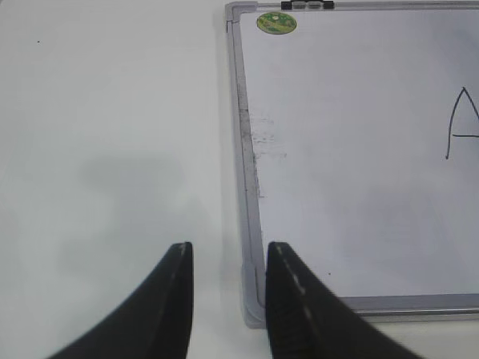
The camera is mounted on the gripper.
Is the tool tip left of the board seen at (x=359, y=164)?
A: Yes
B: No
A
From the tips of the fingers, how far forward along the approach axis is the board seen at (x=359, y=164)?
A: 273 mm
B: 599 mm
C: 405 mm
A
